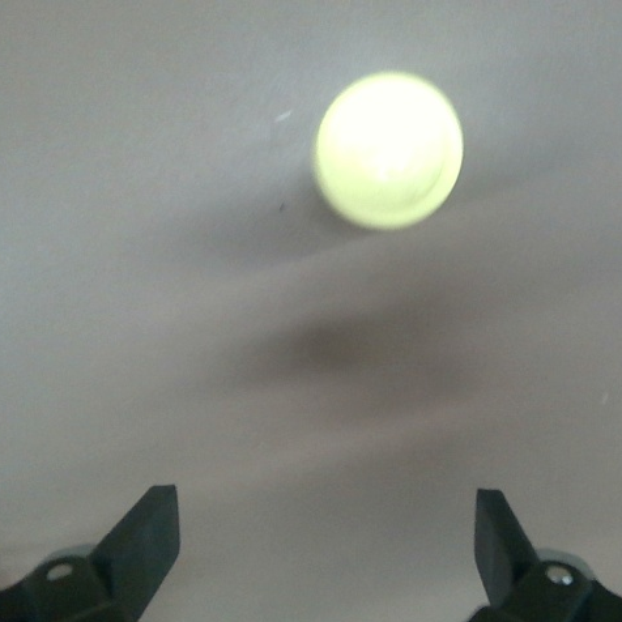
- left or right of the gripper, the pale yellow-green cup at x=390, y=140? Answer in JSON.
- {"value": "right"}
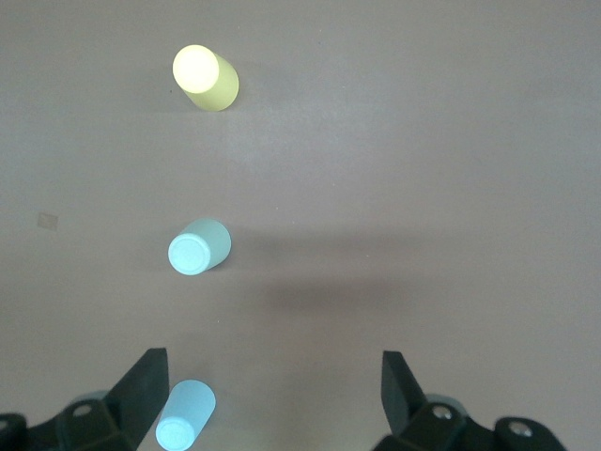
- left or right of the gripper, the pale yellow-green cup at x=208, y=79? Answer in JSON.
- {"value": "left"}
